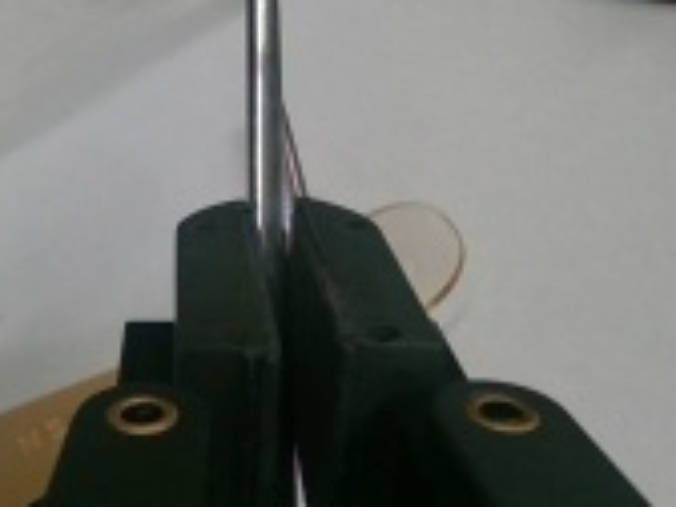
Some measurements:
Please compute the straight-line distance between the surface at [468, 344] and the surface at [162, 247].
7.6 centimetres.
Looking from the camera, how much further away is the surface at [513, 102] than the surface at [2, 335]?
10.9 centimetres.
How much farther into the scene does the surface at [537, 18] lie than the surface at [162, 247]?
11.5 centimetres.
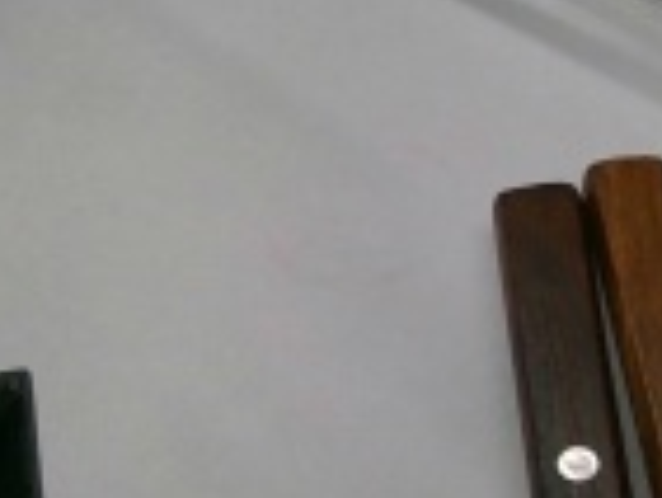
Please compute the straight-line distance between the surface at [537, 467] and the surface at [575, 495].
0.7 centimetres.
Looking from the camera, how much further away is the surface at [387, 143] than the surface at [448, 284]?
3.0 centimetres.
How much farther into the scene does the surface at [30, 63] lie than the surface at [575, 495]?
12.0 centimetres.
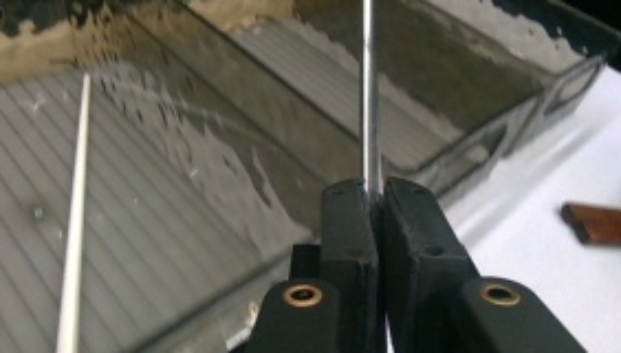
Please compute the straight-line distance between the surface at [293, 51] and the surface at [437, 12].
12.5 centimetres.
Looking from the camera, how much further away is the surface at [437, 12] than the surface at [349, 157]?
13.0 centimetres.
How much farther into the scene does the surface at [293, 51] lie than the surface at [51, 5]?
10.4 centimetres.
